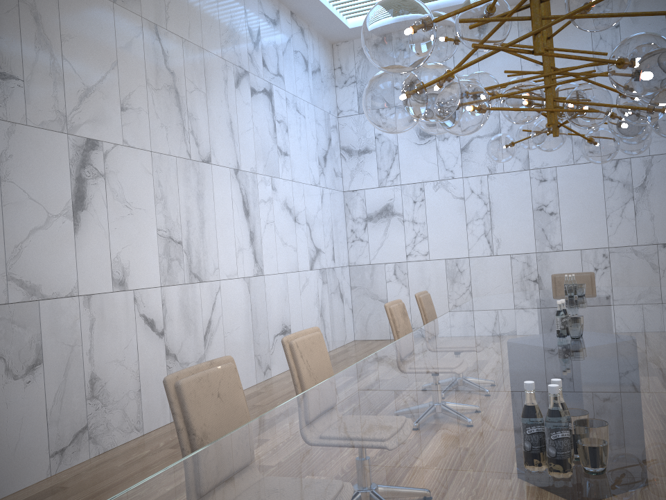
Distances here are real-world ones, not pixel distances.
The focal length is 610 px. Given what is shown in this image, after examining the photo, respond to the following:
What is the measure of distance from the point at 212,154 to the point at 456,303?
4.80m

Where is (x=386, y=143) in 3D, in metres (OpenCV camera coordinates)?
(0.87, -1.73, 10.03)

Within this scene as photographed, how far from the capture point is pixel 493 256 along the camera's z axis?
30.9 feet

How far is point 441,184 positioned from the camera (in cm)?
971

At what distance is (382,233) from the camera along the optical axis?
33.1ft

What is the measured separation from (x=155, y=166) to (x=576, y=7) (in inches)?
159

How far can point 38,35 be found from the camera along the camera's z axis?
4.56 meters

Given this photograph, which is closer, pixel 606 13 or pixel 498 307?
pixel 606 13

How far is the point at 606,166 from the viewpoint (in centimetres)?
882

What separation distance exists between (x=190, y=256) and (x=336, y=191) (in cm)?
429

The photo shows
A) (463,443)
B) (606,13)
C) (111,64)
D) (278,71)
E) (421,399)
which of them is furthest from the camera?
(278,71)

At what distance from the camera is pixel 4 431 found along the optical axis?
159 inches

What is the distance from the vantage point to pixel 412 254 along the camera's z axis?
990 centimetres

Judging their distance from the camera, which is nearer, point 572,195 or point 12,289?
point 12,289

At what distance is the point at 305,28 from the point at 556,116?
19.1ft

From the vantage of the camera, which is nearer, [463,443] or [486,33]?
[463,443]

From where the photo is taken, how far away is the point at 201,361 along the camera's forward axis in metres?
6.16

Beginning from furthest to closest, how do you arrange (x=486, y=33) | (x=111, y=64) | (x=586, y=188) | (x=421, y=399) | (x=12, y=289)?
(x=586, y=188), (x=111, y=64), (x=12, y=289), (x=486, y=33), (x=421, y=399)

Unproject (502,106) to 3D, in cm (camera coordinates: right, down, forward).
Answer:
(108, -92, 392)

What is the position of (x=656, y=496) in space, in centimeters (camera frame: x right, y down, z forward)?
(68, 52, 129)

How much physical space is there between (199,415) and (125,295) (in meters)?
3.11

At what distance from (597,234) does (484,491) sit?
27.2 feet

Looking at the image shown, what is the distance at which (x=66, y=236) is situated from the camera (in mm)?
4665
